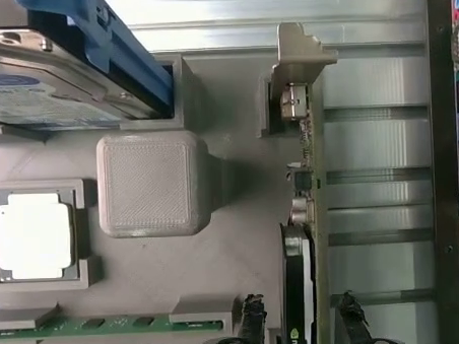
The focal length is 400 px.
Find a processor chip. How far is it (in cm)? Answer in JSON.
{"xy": [35, 234], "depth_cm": 22.8}
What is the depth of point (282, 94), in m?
0.18
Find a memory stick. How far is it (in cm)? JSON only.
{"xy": [102, 324], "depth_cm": 23.2}
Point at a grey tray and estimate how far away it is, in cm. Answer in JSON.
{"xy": [234, 251], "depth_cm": 24.9}
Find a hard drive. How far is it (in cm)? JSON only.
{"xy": [41, 97], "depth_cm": 15.5}
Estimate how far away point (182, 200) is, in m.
0.11
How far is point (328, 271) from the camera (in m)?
0.26
